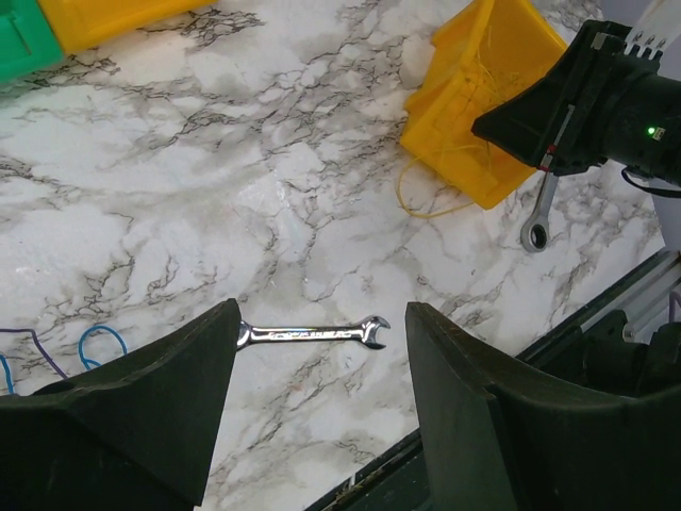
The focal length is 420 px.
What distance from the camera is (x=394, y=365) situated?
1.230ft

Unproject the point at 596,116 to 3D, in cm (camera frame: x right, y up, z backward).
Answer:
(17.0, 9.7, -27.7)

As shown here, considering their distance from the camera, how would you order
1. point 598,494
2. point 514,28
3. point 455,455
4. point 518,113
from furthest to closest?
point 514,28 → point 518,113 → point 455,455 → point 598,494

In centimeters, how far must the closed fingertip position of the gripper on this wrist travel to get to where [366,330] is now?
21.6

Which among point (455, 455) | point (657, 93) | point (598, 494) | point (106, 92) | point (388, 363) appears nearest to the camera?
point (598, 494)

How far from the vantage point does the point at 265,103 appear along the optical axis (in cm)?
33.4

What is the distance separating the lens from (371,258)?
372 millimetres

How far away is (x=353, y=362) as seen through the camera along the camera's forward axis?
0.354m

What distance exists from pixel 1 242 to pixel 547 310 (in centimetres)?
51.1

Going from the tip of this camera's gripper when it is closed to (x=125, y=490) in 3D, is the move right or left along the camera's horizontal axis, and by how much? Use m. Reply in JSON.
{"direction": "left", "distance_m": 0.032}

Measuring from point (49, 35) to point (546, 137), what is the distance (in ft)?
1.058

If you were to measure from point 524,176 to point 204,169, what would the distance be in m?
0.282

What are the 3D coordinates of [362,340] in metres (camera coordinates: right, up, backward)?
(0.016, -0.068, -0.357)

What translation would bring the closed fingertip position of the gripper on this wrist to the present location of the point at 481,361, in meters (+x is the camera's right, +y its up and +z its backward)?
(0.036, -0.003, 0.059)

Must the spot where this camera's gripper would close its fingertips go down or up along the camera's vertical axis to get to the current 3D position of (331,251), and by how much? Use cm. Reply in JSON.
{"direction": "up", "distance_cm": 2.6}

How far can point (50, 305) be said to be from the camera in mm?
253

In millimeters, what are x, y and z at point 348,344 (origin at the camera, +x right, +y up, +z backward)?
(4, -71, -353)

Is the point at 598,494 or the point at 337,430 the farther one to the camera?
the point at 337,430

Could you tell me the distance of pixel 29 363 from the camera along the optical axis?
24.5cm

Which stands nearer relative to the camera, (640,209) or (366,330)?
(366,330)

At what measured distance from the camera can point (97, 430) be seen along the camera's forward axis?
6.4cm

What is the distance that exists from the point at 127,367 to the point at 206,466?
4.5 centimetres

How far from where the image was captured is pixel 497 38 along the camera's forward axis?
1.395 ft

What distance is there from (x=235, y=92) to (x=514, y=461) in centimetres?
32.5

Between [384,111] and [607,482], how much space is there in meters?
0.386

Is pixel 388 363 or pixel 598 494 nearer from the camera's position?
pixel 598 494

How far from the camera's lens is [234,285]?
31.0cm
